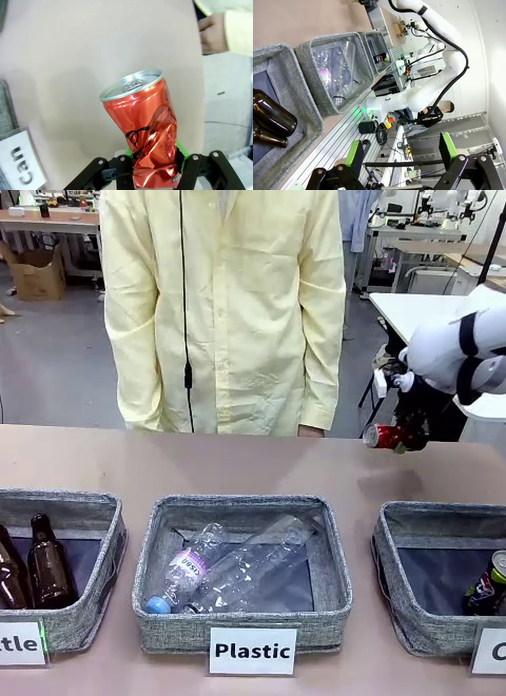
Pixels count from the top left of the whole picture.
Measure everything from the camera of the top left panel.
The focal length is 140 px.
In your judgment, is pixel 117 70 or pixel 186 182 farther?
pixel 117 70

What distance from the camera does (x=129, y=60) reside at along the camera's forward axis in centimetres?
17.7

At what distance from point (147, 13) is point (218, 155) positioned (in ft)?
0.579

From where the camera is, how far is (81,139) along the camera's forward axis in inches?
7.83

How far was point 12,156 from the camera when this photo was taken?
0.535ft

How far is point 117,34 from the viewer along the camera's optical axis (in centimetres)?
17.1

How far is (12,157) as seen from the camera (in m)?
0.161

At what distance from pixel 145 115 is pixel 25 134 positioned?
208 millimetres

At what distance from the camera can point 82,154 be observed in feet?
0.669

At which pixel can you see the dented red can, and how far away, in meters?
[148, 131], 0.099 meters

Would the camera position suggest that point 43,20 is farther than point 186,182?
Yes

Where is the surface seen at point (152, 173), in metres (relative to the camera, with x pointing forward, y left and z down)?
(0.099, -0.022, 0.056)

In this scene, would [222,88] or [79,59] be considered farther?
[222,88]

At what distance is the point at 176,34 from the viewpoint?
16.9cm

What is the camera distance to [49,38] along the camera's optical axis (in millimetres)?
172

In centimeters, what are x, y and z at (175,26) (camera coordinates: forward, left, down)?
(16.7, -6.7, -9.7)

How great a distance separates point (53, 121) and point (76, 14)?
15.7 centimetres

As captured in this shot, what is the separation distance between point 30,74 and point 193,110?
0.245 m
